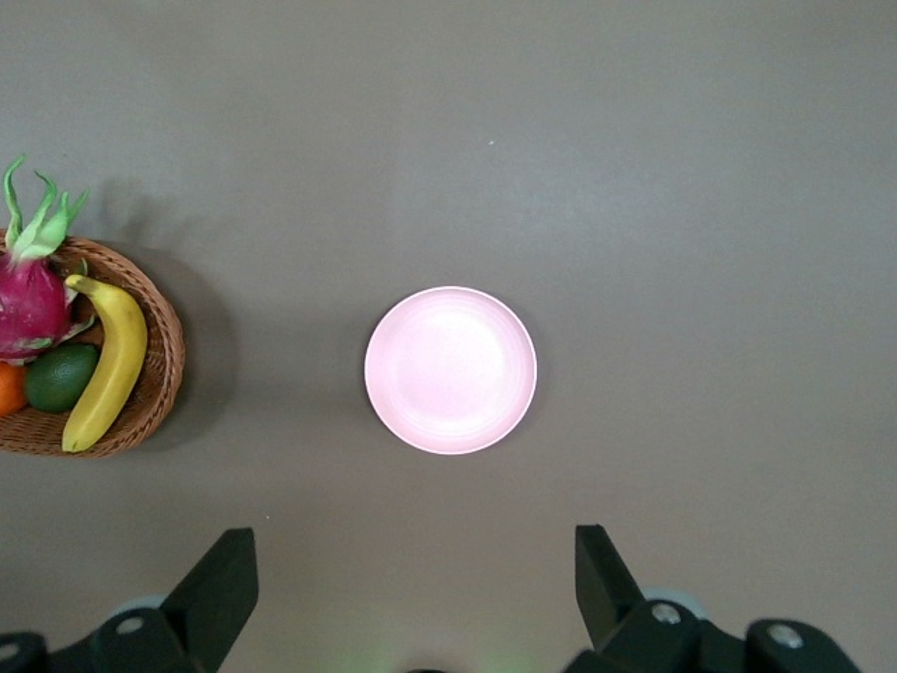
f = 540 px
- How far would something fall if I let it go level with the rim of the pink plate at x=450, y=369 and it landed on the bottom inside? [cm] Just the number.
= 1.3
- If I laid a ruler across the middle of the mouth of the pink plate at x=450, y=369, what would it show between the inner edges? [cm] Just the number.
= 18.0
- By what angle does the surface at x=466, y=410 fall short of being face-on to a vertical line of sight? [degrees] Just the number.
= 2
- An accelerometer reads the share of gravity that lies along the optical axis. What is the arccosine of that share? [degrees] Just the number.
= 9
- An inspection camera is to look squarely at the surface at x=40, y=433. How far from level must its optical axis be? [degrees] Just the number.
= 49
